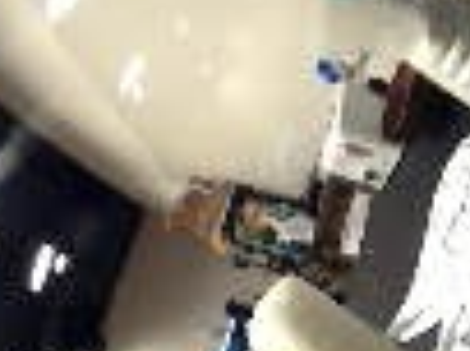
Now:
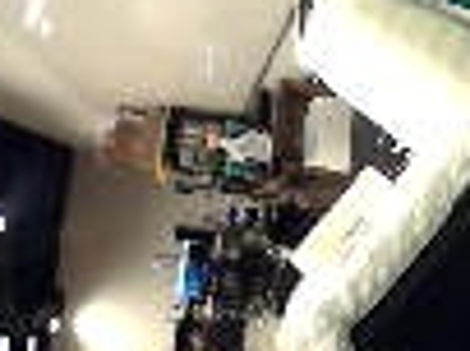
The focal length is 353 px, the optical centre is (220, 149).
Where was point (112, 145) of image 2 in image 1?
[180, 212]
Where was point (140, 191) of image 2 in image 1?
[198, 259]
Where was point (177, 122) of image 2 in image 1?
[239, 199]
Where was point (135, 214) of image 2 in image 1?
[190, 281]
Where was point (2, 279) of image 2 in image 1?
[51, 313]
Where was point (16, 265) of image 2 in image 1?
[68, 305]
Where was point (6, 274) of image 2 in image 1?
[57, 311]
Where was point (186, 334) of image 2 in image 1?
out of view
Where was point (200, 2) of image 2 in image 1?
[265, 102]
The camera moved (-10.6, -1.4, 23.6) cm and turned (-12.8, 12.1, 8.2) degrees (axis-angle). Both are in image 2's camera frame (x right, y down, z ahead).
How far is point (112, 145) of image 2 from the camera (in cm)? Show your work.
Match in image 1: (180, 212)
Lens distortion: small
Corrected for the turn = (180, 212) rotated by (12.8, -12.1, -8.2) degrees = (107, 144)
Shift in x = 107 - 112 = -5 px, too small to triangulate
Depth by eye ≈ 258.3 cm
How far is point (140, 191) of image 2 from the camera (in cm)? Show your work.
Match in image 1: (198, 259)
Lens distortion: small
Corrected for the turn = (198, 259) rotated by (12.8, -12.1, -8.2) degrees = (134, 186)
Shift in x = 134 - 140 = -6 px, too small to triangulate
Depth by eye ≈ 589.7 cm
